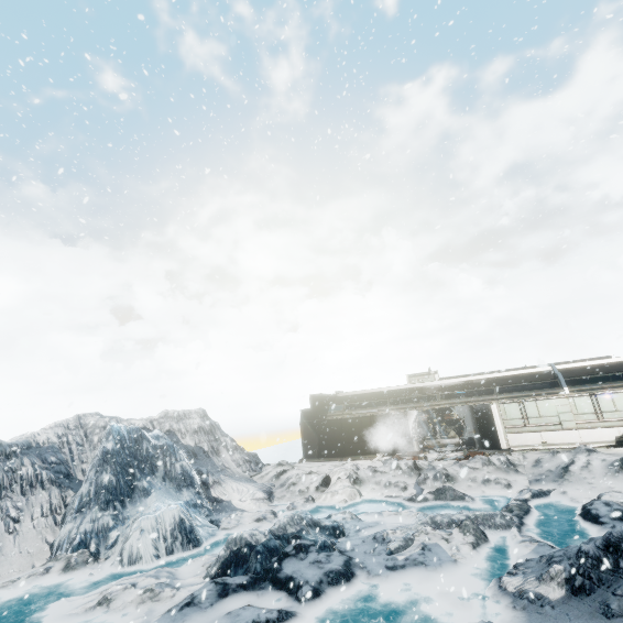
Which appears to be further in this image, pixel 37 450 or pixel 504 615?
pixel 37 450

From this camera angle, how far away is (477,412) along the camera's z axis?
22.9m

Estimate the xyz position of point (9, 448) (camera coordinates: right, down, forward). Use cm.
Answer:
(-1533, 698, 1806)

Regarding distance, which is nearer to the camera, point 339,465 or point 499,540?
point 499,540

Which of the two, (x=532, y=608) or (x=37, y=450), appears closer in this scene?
(x=532, y=608)

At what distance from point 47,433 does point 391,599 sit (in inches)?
834

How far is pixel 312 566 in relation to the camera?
1091cm

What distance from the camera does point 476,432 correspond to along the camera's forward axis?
73.9ft

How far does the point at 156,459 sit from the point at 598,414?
2501cm

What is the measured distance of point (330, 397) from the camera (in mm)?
30678

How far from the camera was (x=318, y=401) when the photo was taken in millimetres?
30951

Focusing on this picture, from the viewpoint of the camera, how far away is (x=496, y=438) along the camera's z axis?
72.6 feet

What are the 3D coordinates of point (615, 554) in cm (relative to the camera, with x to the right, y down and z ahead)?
(664, 531, 796)

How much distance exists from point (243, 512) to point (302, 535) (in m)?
6.76

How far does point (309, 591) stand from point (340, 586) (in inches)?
37.6

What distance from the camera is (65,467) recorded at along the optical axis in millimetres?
19499

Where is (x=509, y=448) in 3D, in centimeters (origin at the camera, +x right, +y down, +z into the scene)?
(1193, 832, 2174)

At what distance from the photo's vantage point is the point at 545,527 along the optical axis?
13169mm

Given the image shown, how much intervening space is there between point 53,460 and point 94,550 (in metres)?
7.25

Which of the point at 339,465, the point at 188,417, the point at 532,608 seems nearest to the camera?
the point at 532,608

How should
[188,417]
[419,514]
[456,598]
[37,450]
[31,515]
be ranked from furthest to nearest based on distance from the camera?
[188,417], [37,450], [31,515], [419,514], [456,598]

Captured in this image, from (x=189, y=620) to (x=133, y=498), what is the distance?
1011 centimetres

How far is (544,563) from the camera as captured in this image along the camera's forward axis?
367 inches
